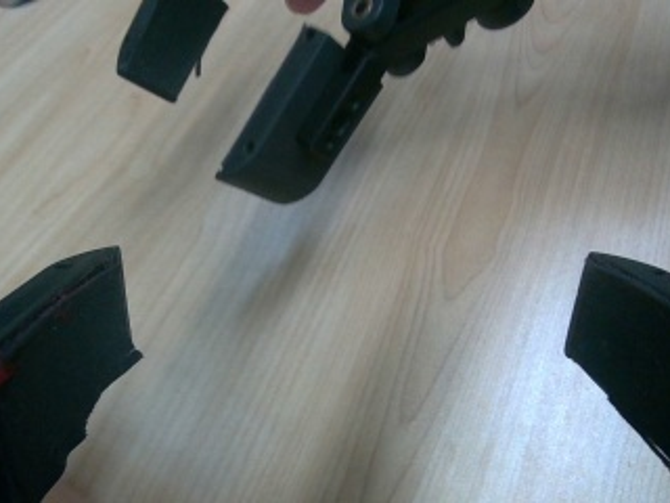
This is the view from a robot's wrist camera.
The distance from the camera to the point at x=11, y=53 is 31.3 centimetres.
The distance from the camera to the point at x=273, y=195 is 11.0 centimetres.
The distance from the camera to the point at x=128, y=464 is 18.4 centimetres.
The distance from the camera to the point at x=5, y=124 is 28.0 centimetres.
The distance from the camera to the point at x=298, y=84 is 9.8 centimetres.
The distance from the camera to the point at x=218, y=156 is 25.8 centimetres.
